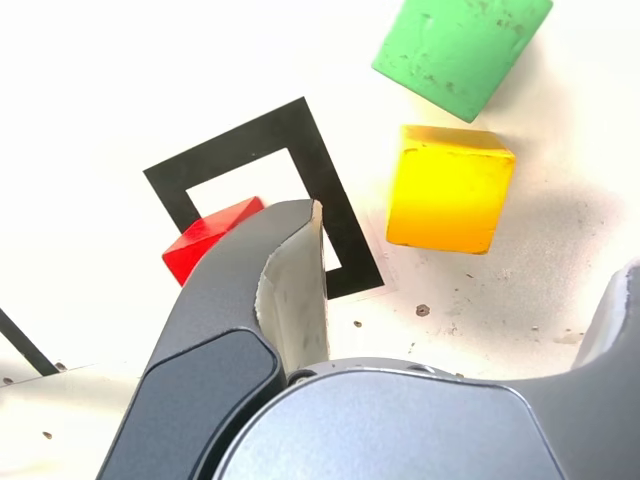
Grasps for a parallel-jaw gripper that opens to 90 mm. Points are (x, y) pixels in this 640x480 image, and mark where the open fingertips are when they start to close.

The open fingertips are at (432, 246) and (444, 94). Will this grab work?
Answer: Yes

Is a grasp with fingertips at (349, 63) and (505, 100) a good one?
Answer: No

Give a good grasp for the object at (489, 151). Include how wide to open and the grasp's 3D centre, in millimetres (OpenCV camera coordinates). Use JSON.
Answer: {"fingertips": [[367, 171], [511, 184]], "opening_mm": 62, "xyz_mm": [53, -27, 170]}

